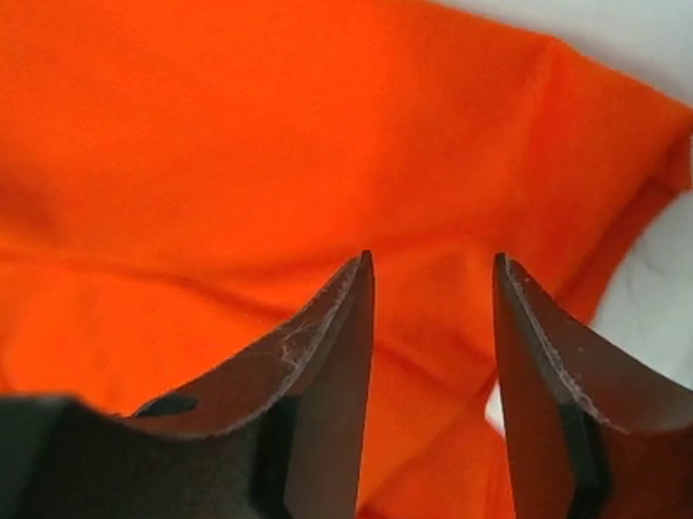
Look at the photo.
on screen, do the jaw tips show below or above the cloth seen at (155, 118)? Below.
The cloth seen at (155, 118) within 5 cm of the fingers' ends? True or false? False.
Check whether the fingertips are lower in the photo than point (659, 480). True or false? False.
